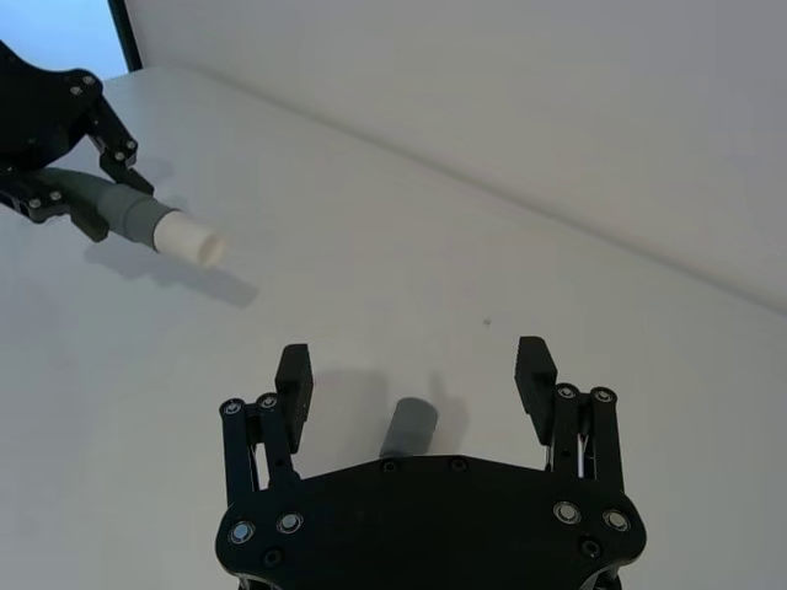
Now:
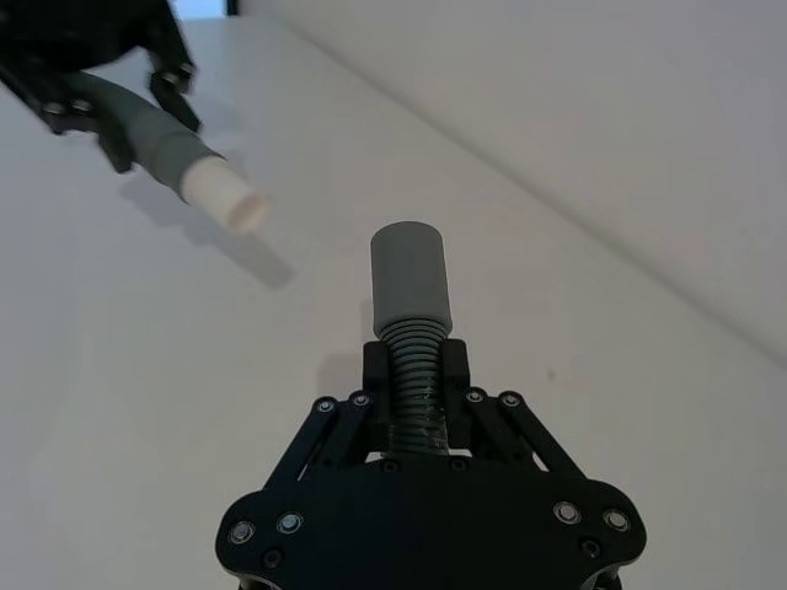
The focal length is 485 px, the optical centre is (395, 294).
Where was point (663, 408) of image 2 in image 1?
[573, 332]
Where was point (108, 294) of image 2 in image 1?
[100, 350]
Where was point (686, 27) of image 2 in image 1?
[524, 30]
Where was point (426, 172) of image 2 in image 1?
[347, 184]
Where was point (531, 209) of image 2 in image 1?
[442, 196]
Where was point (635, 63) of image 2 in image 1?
[494, 62]
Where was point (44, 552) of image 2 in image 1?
[115, 556]
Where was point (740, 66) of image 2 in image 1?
[570, 54]
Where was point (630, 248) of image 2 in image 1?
[529, 211]
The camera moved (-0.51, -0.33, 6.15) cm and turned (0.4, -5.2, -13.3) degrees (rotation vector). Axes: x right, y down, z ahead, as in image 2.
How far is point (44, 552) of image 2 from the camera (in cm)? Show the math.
In image 1: (115, 556)
Lens distortion: small
Without the rotation = (115, 556) rotated by (-0.4, 5.2, 13.3) degrees = (120, 484)
Disparity in x = 120 - 44 = 76 px
Pixels from centre = 120 - 395 = -275 px
Depth = (focal length * move right - pixels from centre * move ahead) / disparity = (485 * (-0.51) - (-275) * 6.15) / 76 = (-247.35 - (-1691.25)) / 76 = 1443.9 / 76 = 19.0 cm
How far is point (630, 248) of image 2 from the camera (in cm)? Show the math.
In image 1: (529, 211)
Lens distortion: small
Without the rotation = (529, 211) rotated by (-0.4, 5.2, 13.3) degrees = (593, 251)
Disparity in x = 593 - 630 = -37 px
Pixels from centre = 593 - 395 = 198 px
Depth = (focal length * move right - pixels from centre * move ahead) / disparity = (485 * (-0.51) - 198 * 6.15) / (-37) = (-247.35 - 1217.7) / (-37) = -1465.05 / (-37) = 39.6 cm
